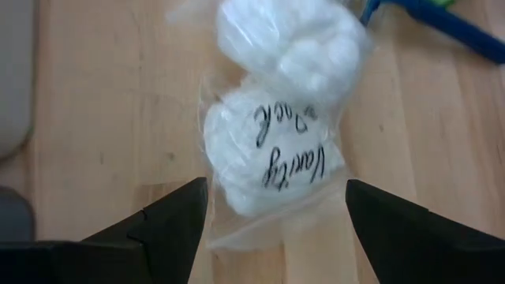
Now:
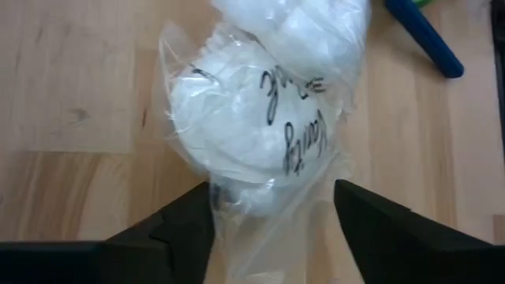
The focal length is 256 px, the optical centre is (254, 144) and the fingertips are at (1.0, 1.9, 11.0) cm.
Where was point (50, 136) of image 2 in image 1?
[155, 174]
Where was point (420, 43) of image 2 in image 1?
[457, 38]
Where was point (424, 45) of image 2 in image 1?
[462, 39]
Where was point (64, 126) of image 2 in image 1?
[162, 166]
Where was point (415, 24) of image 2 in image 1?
[447, 24]
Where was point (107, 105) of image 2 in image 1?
[187, 147]
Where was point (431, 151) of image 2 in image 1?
[485, 145]
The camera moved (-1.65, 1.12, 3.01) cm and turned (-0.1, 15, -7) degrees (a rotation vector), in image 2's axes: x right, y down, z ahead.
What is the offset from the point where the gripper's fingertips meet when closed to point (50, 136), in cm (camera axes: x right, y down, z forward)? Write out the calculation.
Same point in image 1: (155, 174)
Lens distortion: small
Corrected for the turn = (155, 174) rotated by (0.1, -15, 7) degrees = (64, 159)
Shift in y = 159 − 136 = 23 px
Pixels from centre = 159 − 144 = 15 px
Depth = (focal length × move down − pixels from centre × move ahead) / shift = (256 × 1.12 − 15 × 3.01) / 23 = (286.72 − 45.15) / 23 = 241.57 / 23 = 10.5 cm
Right of the camera = (x − centre x) × depth / focal length = (50 − 254) × 10.5 / 256 = -8.4 cm
Down from the camera = (y − centre y) × depth / focal length = (136 − 144) × 10.5 / 256 = -0.3 cm
Offset = (right, down, depth) − fingertips = (-8.4, -0.3, 10.5) − (1.0, 1.9, 11.0) = (-9.4, -2.2, -0.5) cm
Between the fingers? no
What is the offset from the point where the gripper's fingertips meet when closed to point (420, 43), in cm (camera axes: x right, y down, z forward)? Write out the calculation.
Same point in image 1: (457, 38)
Lens distortion: small
Corrected for the turn = (457, 38) rotated by (0.1, -15, 7) degrees = (374, 71)
Shift in x = 374 − 420 = -46 px
Pixels from centre = 374 − 254 = 120 px
Depth = (focal length × move right − pixels from centre × move ahead) / shift = (256 × (-1.65) − 120 × 3.01) / (-46) = (-422.4 − 361.2) / (-46) = -783.6 / (-46) = 17.0 cm
Right of the camera = (x − centre x) × depth / focal length = (420 − 254) × 17.0 / 256 = 11.0 cm
Down from the camera = (y − centre y) × depth / focal length = (43 − 144) × 17.0 / 256 = -6.7 cm
Offset = (right, down, depth) − fingertips = (11.0, -6.7, 17.0) − (1.0, 1.9, 11.0) = (10.0, -8.6, 6.0) cm
Between the fingers? no
